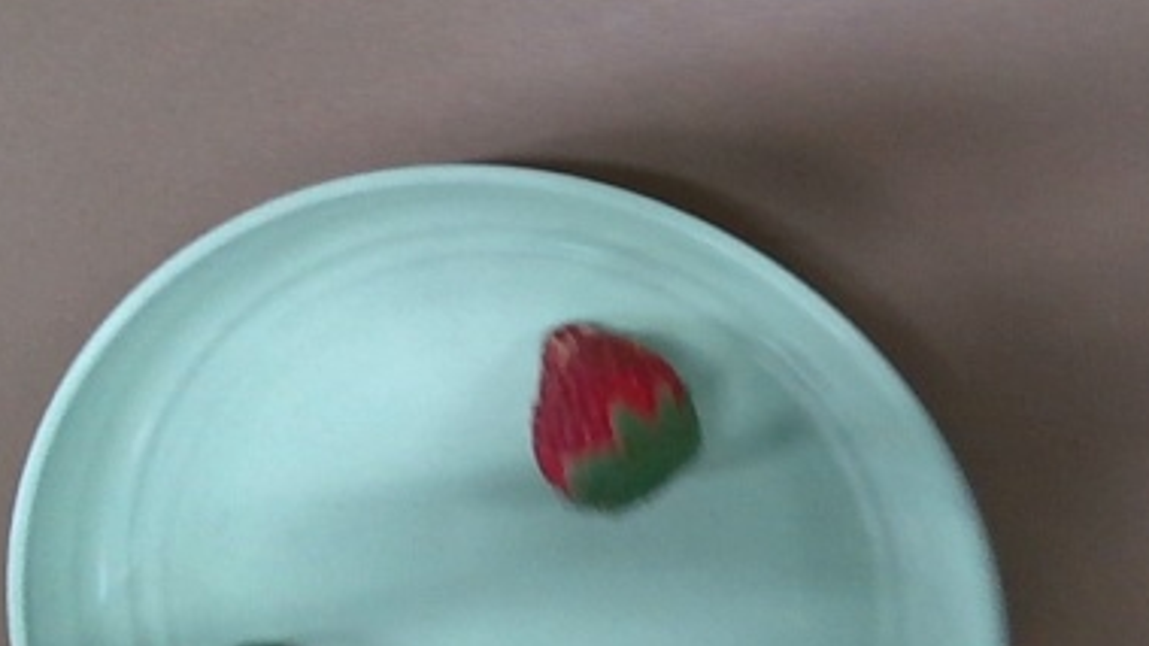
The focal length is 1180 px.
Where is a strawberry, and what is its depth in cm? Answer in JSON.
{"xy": [616, 429], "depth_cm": 21.2}
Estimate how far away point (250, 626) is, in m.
0.251
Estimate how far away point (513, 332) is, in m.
0.232
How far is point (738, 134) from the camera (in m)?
0.224
